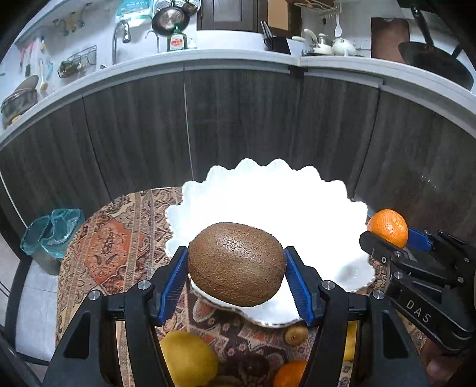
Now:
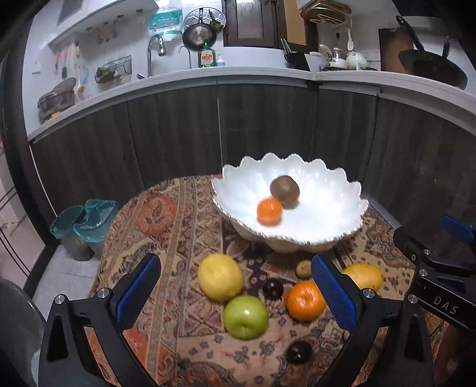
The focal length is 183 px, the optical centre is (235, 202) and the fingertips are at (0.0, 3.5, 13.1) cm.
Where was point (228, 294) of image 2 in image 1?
[199, 385]
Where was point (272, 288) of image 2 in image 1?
[254, 368]
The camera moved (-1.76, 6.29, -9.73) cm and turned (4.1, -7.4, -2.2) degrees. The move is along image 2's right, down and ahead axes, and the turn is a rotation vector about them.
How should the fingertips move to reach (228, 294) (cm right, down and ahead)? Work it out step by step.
In image 1: (199, 385)
Lens distortion: too large to triangulate
Estimated depth ≈ 18.5 cm
Right of the camera ≈ -0.8 cm
Down from the camera ≈ 10.3 cm
Offset = (right, down, depth) − fingertips = (-0.8, 10.3, 18.5) − (0.0, 3.5, 13.1) = (-0.8, 6.8, 5.4) cm
If I closed now, would that point be between the fingertips? no
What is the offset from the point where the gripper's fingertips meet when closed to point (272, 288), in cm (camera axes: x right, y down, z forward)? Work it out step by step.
In image 1: (254, 368)
Lens distortion: too large to triangulate
Estimated depth ≈ 20.0 cm
Right of the camera ≈ 4.4 cm
Down from the camera ≈ 10.3 cm
Offset = (right, down, depth) − fingertips = (4.4, 10.3, 20.0) − (0.0, 3.5, 13.1) = (4.4, 6.8, 6.9) cm
If I closed now, would that point be between the fingertips? no
